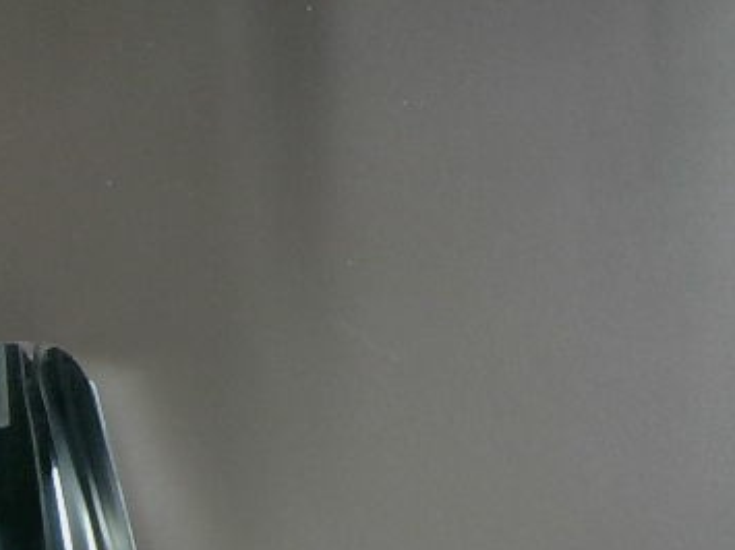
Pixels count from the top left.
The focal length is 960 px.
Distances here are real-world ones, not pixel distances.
The spot at pixel x=319, y=137 and the spot at pixel x=249, y=364 sit about 0.075 metres from each other.
From the lens, the spot at pixel x=249, y=364 is about 0.302 metres away.
From the viewpoint of this photo, the spot at pixel x=61, y=147 is 0.305 metres away.
